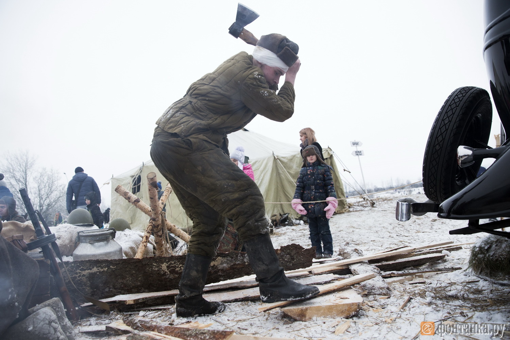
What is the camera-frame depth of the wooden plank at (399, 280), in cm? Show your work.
Opposite edges: (385, 281), (413, 278)
Real size parallel to the image plane: about 25.2 cm
Size in the image = sqrt((413 - 385)^2 + (281 - 278)^2) = 28 px
Focal length: about 290 px
Distance = focal length * real size / size in the image = 290 * 25.2 / 28 = 261.0 cm
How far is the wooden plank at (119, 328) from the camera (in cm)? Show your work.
Opposite edges: (105, 326), (137, 331)
Real size parallel to the image plane: about 22.7 cm
Size in the image = sqrt((137 - 105)^2 + (331 - 326)^2) = 32 px
Distance = focal length * real size / size in the image = 290 * 22.7 / 32 = 205.7 cm
